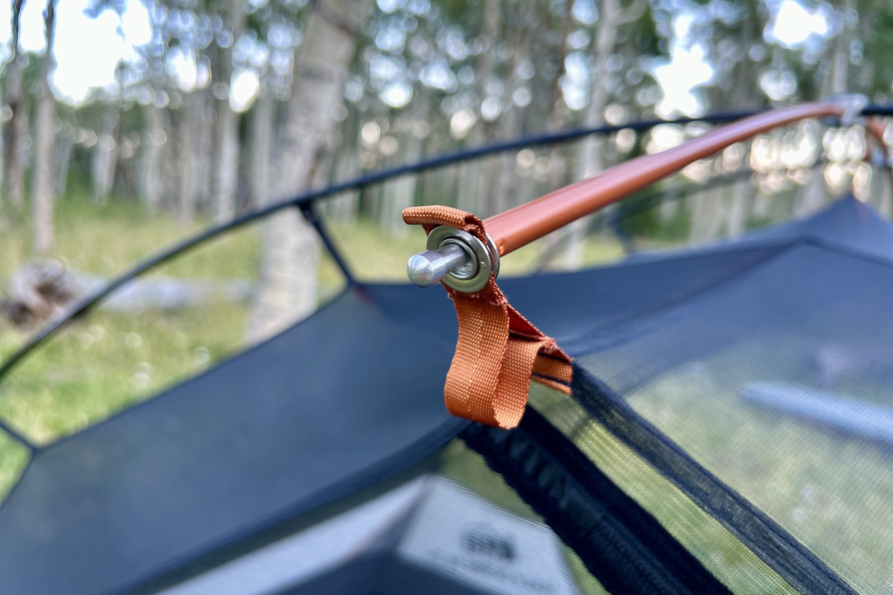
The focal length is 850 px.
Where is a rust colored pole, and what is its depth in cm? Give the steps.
Pixel: (634, 177)
Edge pixels: (492, 235), (840, 104)
Apparent size = √((840 - 492)² + (235 - 104)²) = 372 px
Actual size ≈ 10.5 cm
Distance = focal length × actual size / apparent size = 850 × 10.5 / 372 = 24.0 cm
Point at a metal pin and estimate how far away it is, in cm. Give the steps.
Pixel: (437, 264)
Edge pixels: (408, 275), (467, 251)
Apparent size = √((467 - 408)² + (275 - 251)²) = 64 px
Actual size ≈ 1.3 cm
Distance = focal length × actual size / apparent size = 850 × 1.3 / 64 = 17.3 cm
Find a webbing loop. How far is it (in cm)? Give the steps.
Pixel: (492, 342)
Edge pixels: (440, 206), (519, 420)
Apparent size = √((519 - 440)² + (420 - 206)²) = 228 px
Actual size ≈ 5.6 cm
Distance = focal length × actual size / apparent size = 850 × 5.6 / 228 = 20.9 cm
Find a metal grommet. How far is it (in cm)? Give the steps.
Pixel: (476, 259)
Edge pixels: (437, 227), (488, 281)
Apparent size = √((488 - 437)² + (281 - 227)²) = 74 px
Actual size ≈ 1.6 cm
Distance = focal length × actual size / apparent size = 850 × 1.6 / 74 = 18.4 cm
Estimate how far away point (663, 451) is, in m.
0.24
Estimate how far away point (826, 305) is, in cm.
36.6
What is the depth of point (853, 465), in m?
0.27
